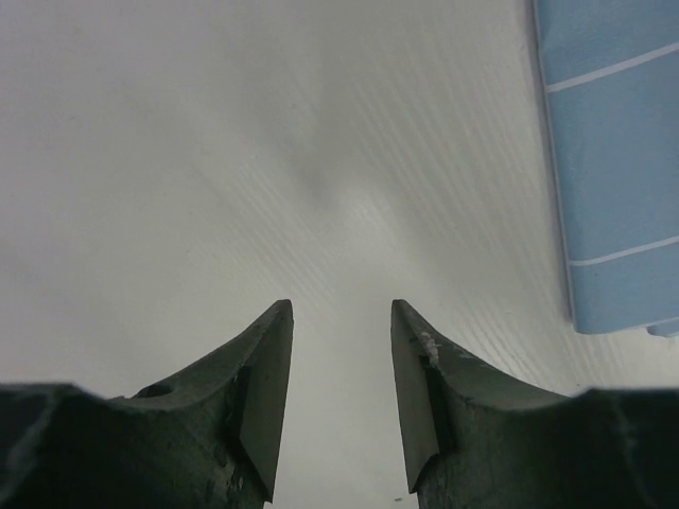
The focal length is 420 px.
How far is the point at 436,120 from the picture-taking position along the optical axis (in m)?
0.174

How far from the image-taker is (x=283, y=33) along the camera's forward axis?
0.162 metres

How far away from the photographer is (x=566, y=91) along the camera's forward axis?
162 millimetres

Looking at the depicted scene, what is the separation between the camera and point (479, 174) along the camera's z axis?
0.184 metres

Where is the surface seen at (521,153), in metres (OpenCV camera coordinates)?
(0.076, -0.043, 0.177)

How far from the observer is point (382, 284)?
21.8 centimetres

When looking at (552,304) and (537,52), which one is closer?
(537,52)

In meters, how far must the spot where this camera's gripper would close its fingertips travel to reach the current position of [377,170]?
0.070

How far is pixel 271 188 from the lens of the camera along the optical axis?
196 mm

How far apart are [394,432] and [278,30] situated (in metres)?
0.246

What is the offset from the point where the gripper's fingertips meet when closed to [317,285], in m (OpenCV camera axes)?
(-0.013, -0.002, 0.073)

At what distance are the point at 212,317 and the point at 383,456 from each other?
158 millimetres

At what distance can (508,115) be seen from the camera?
0.170m

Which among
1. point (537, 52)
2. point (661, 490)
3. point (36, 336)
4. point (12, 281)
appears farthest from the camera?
point (36, 336)

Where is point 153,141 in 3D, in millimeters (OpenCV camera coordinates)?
(-89, -52, 190)

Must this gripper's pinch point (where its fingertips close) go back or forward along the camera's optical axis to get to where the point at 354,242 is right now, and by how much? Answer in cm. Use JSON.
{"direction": "forward", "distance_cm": 5.8}

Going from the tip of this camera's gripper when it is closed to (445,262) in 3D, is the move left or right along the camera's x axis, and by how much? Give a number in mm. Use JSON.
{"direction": "right", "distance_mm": 52}

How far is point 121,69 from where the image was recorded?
0.175m

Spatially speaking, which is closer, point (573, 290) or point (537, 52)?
point (537, 52)

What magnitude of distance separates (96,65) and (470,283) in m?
0.200

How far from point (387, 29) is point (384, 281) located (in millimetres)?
117

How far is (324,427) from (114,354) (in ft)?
0.480

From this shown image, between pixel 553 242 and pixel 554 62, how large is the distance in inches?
3.20

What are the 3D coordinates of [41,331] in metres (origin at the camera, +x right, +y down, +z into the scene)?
(-0.194, 0.050, 0.261)

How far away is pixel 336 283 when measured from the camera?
221 mm

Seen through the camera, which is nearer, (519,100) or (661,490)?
(661,490)

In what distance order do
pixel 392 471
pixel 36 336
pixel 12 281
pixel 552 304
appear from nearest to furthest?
pixel 552 304 → pixel 12 281 → pixel 36 336 → pixel 392 471
